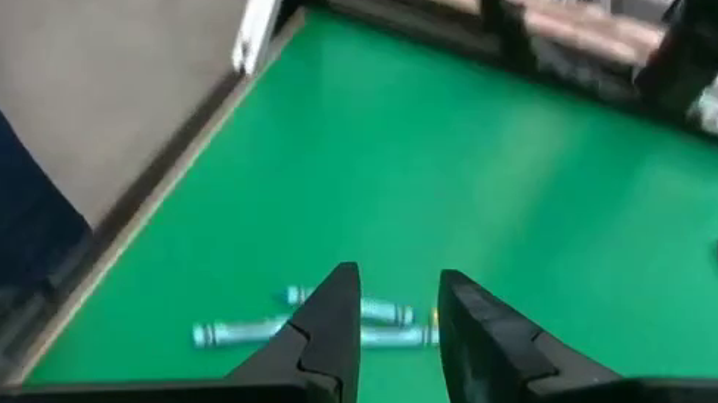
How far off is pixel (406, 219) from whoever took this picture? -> Pixel (406, 219) sits 34.2 cm from the camera.
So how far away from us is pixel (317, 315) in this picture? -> The camera sees pixel (317, 315) at a depth of 8.0 cm.
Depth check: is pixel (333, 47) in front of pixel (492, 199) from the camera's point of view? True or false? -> False.
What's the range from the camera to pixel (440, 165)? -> Pixel (440, 165) sits 37.7 cm from the camera.
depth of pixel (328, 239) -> Looking through the camera, pixel (328, 239) is about 32.4 cm away.
